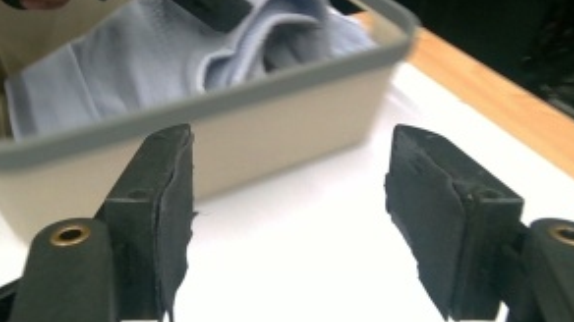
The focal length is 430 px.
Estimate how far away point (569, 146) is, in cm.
35.2
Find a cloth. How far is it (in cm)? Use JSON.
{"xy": [152, 57], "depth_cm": 27.5}
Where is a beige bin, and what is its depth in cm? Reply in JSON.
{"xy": [280, 120], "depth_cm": 24.9}
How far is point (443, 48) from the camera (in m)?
0.467
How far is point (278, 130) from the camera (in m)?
0.254
